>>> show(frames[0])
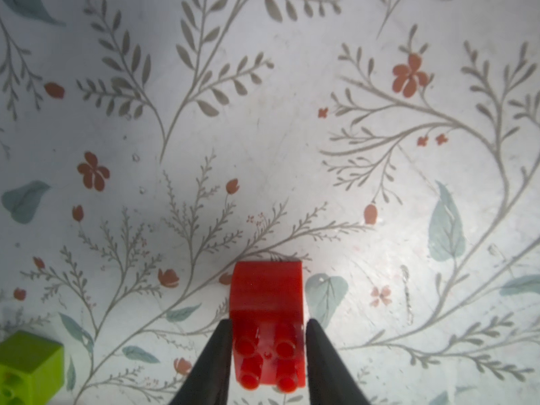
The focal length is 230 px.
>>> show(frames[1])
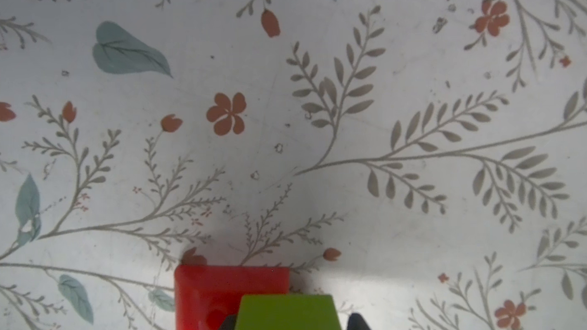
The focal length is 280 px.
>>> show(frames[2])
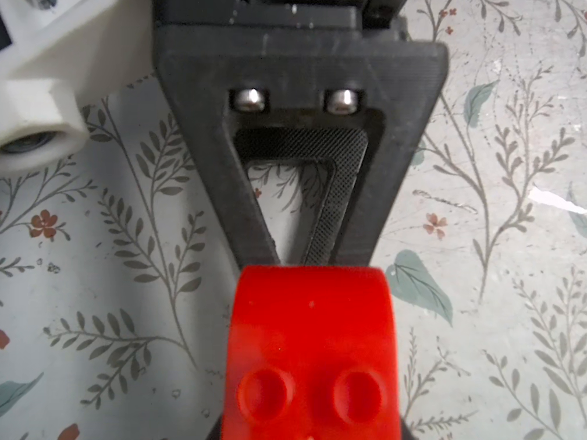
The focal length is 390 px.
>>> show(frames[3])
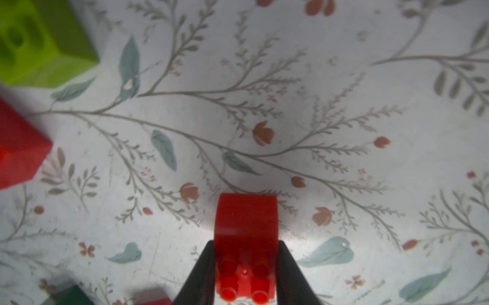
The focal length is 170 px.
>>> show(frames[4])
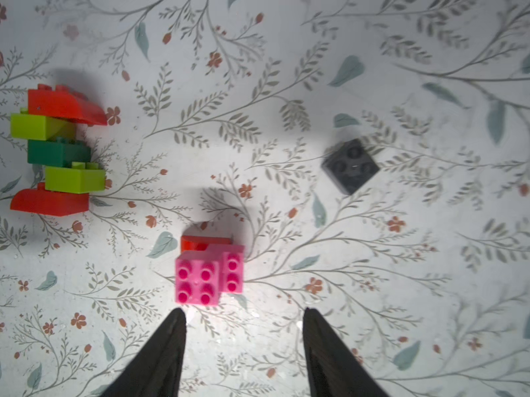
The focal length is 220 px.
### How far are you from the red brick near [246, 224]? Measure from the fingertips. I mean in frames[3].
2.1 centimeters.

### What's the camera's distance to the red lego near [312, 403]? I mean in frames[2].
7.1 centimeters.

